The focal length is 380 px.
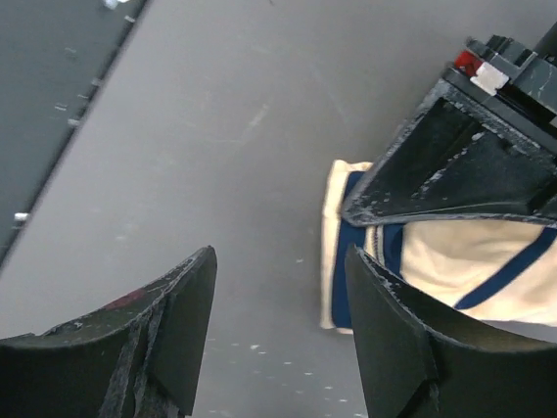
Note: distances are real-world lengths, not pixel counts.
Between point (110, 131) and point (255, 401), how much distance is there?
0.549ft

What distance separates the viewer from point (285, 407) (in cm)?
22.3

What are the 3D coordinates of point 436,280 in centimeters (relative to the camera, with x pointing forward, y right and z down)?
(19.9, 8.3, 3.8)

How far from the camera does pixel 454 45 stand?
20.3cm

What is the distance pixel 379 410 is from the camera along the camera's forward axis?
0.10 m

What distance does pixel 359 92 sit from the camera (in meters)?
0.20

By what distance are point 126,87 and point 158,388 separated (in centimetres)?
15.2

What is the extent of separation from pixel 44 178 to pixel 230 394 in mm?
151

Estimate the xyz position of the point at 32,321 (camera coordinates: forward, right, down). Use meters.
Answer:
(0.200, -0.127, 0.058)

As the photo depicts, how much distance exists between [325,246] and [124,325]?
143mm

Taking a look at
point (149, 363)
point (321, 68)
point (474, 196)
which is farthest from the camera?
point (321, 68)

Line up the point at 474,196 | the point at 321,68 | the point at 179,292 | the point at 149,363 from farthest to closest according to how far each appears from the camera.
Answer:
1. the point at 321,68
2. the point at 474,196
3. the point at 179,292
4. the point at 149,363

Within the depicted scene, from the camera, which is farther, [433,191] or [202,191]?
[202,191]

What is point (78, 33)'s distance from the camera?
180mm

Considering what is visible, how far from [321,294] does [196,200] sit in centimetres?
8.6

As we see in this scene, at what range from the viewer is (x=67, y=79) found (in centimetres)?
18.3

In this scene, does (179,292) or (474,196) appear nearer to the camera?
(179,292)

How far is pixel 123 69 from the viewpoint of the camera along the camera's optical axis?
0.19m

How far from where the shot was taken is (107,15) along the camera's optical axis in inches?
7.12

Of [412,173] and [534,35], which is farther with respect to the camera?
[534,35]

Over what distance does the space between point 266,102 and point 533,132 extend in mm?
120

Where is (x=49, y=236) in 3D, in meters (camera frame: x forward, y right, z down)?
(0.194, -0.115, 0.014)

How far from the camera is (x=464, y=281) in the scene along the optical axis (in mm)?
199
